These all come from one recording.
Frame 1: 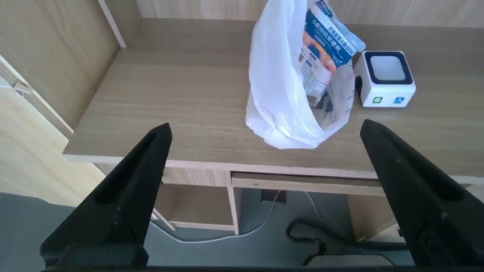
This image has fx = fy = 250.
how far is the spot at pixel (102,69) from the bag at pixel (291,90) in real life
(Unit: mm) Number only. 463
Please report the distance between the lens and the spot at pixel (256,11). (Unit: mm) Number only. 662
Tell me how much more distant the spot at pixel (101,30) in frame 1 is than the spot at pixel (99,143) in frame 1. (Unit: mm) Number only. 104
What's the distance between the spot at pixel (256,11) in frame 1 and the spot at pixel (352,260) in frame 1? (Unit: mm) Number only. 929
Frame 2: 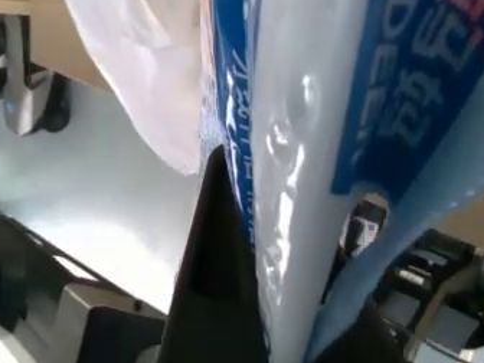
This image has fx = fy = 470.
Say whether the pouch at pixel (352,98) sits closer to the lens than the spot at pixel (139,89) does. yes
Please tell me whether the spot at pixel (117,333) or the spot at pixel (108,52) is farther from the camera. spot at pixel (117,333)
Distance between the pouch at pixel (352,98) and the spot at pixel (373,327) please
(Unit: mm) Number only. 43
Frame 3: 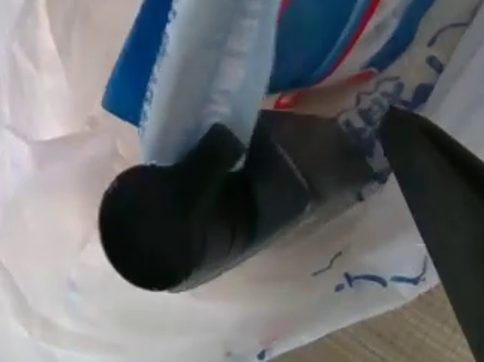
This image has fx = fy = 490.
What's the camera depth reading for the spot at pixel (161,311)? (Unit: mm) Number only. 199
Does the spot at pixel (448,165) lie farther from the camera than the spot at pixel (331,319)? no
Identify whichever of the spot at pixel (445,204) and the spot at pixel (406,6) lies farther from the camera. spot at pixel (406,6)
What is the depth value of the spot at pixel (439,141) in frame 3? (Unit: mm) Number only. 106
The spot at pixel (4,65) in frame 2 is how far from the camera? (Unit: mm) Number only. 1849
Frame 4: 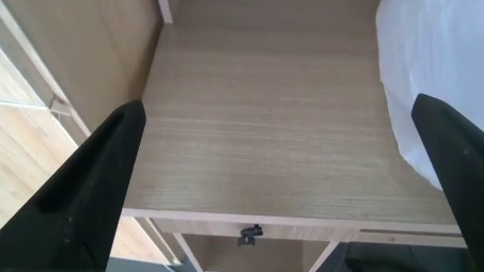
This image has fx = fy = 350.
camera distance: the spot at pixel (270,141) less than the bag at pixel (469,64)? no
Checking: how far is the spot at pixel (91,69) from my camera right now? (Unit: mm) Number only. 396
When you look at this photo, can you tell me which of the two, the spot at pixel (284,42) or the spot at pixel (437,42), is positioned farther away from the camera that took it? spot at pixel (284,42)
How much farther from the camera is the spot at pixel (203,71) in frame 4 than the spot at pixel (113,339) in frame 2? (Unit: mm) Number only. 88
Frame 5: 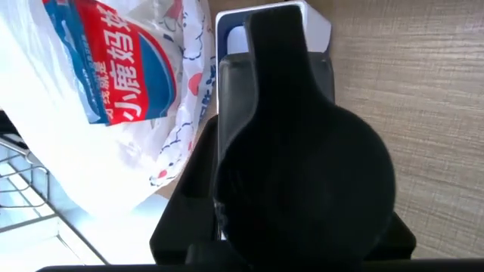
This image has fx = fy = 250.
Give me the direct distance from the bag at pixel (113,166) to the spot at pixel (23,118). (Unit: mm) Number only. 113
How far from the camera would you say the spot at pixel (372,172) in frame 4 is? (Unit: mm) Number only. 423
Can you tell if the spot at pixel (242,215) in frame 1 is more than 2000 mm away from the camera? no
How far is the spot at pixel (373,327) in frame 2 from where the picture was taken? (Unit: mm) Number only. 77
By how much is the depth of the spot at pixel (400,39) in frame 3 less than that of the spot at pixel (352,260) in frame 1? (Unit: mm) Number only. 752
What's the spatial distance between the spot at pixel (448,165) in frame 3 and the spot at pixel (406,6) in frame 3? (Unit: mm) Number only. 110
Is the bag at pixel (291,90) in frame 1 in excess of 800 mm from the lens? no
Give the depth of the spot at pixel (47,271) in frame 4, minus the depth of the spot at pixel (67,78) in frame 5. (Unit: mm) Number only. -203
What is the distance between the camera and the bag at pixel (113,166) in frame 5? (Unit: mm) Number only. 341
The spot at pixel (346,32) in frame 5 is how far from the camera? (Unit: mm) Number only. 208
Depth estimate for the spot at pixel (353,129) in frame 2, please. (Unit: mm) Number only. 52
